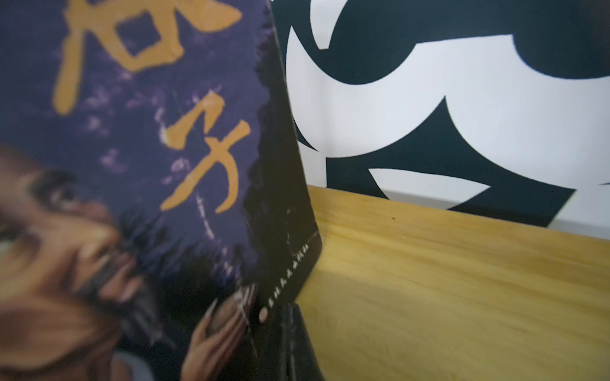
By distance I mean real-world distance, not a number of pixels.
Please determine how far apart pixel [445, 254] and pixel [332, 300] are.
Roughly 2.8 inches.
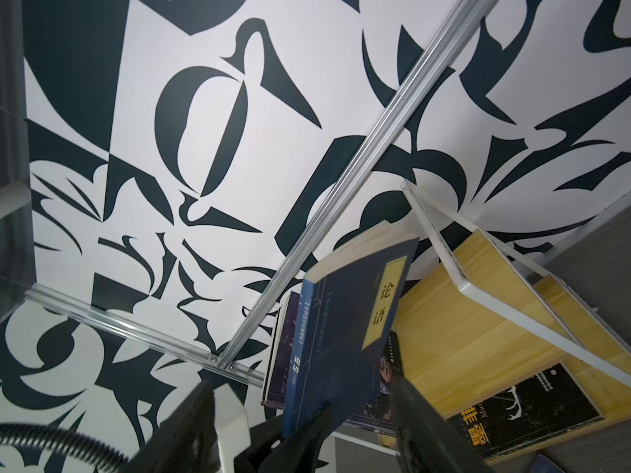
Please determine how far apart pixel [12, 346] and pixel [487, 226] are.
Roughly 42.7 inches.
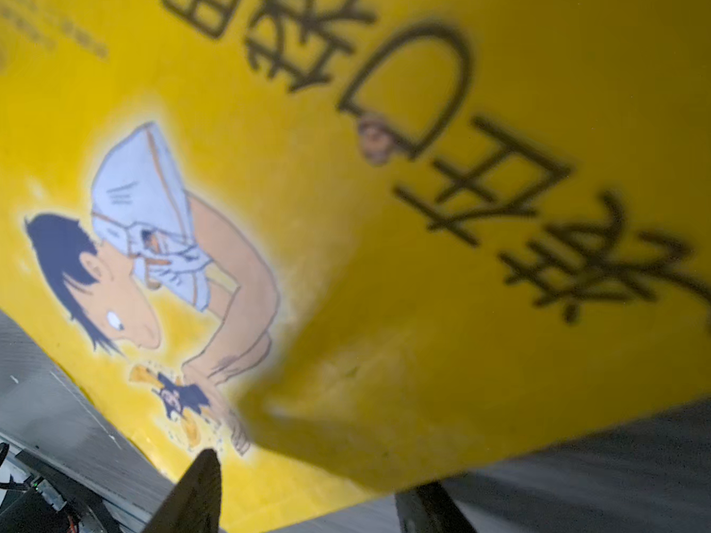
Please determine how far apart pixel [619, 432] and pixel [195, 523] are.
Roughly 3.1 inches.
